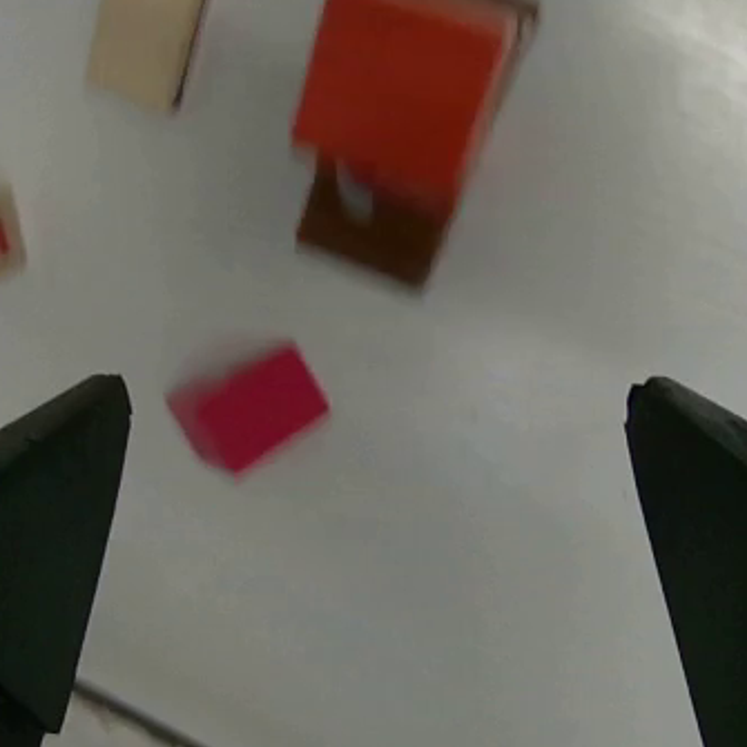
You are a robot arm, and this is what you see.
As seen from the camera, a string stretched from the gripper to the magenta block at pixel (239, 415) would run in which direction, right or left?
left
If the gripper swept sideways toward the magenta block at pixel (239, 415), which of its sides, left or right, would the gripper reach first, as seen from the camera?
right
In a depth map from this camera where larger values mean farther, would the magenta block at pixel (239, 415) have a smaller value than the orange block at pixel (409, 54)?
no
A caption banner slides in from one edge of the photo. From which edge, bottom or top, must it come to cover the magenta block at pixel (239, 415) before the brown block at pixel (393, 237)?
bottom
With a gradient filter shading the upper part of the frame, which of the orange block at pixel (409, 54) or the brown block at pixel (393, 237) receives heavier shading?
the orange block
